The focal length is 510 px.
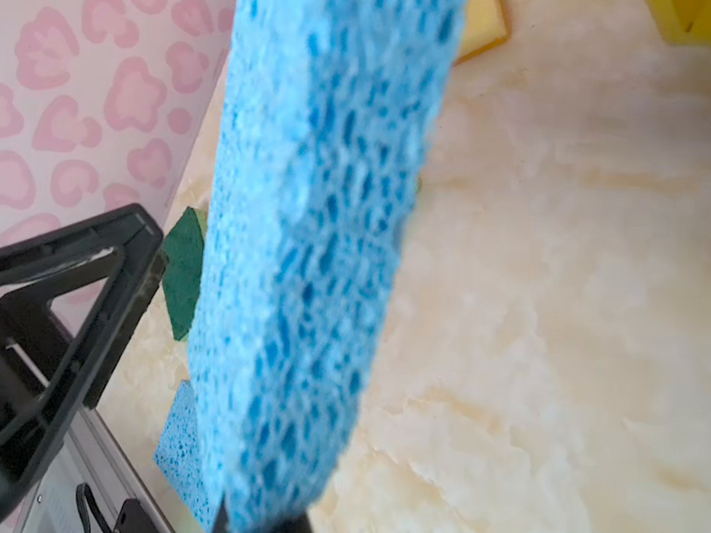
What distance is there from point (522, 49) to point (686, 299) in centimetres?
17.1

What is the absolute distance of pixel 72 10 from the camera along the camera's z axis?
1.681ft

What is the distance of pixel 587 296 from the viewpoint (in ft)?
0.99

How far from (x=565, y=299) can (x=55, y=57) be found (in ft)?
1.81

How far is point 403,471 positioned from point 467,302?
10.5 centimetres

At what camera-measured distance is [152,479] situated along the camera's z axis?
48.6 centimetres

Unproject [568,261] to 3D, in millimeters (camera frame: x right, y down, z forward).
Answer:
(113, -5, 311)

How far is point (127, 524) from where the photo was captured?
47.5 cm

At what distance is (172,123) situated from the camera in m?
0.64

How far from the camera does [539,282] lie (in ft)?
1.04

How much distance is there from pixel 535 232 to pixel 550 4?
0.14 metres

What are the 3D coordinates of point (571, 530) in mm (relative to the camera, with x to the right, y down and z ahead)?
(99, 117, 286)

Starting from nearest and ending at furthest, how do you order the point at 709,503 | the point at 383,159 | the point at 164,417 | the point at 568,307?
the point at 383,159 → the point at 709,503 → the point at 568,307 → the point at 164,417

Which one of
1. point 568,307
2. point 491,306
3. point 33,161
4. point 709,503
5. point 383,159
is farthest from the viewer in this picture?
point 33,161

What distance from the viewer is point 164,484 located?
475mm

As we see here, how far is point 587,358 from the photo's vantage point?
29.6 cm

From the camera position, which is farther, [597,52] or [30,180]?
[30,180]

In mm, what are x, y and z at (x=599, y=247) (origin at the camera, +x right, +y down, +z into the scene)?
(125, -12, 304)

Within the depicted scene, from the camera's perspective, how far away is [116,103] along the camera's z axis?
1.904 feet

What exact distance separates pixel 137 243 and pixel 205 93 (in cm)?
57.1

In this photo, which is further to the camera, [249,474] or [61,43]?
[61,43]

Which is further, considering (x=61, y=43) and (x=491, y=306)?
(x=61, y=43)

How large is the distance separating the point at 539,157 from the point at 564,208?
34 millimetres
